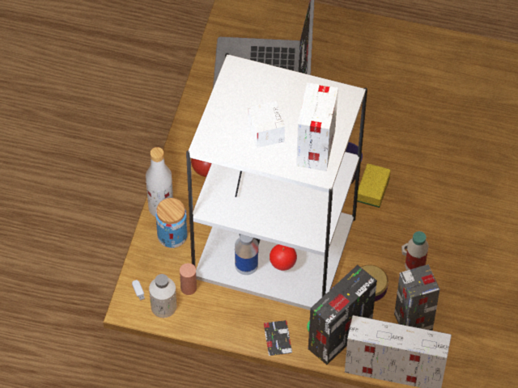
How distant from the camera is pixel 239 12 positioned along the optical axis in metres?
4.761

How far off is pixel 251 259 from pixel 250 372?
87.3cm

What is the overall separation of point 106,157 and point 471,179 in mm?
1361

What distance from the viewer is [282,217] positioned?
4.105m

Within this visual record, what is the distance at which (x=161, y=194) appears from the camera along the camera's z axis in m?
4.338

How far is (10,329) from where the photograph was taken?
16.853ft

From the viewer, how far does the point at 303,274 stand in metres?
4.321

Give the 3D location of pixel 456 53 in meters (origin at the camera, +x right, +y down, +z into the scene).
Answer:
(0.497, -0.354, 4.693)

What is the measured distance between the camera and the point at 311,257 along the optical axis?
4.347 m

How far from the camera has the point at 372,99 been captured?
461.5cm

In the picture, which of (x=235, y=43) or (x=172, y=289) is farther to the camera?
(x=235, y=43)

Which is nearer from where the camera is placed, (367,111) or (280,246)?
(280,246)

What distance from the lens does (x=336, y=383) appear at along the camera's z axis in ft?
16.572

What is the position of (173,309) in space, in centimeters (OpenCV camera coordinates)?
(-19.6, 26.4, 426.5)

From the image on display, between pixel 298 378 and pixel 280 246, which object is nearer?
pixel 280 246

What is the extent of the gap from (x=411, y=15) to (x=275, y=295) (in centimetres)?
170.5

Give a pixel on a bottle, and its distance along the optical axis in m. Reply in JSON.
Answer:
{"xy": [158, 180], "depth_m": 4.298}

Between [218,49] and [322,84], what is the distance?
743mm

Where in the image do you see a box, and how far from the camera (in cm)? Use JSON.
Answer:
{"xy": [340, 313], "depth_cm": 406.3}
